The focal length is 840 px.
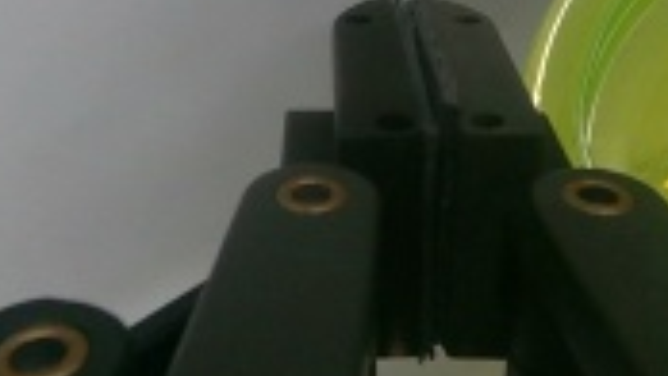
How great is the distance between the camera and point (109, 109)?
0.543 feet

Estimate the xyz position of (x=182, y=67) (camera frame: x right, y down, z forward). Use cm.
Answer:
(-3.1, -2.5, 16.9)

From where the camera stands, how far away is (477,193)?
0.086 meters

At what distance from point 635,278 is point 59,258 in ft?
0.368

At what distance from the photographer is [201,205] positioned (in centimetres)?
15.7

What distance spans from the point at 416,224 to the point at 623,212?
0.022 meters

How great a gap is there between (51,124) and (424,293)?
10.1 cm

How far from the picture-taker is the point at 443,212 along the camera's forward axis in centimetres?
8.8

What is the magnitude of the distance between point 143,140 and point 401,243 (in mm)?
87

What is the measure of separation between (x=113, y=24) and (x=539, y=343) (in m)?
0.124

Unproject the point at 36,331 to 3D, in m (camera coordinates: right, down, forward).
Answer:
(-0.023, 0.011, 0.066)

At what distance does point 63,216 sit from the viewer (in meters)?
0.157

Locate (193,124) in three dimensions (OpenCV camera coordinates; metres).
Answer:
(-0.027, -0.013, 0.164)

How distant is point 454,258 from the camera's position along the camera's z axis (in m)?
0.088

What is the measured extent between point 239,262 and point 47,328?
1.6cm

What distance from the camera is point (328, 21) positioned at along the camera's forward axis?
174mm

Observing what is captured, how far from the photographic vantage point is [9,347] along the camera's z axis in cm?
6.5

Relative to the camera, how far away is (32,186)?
159 millimetres
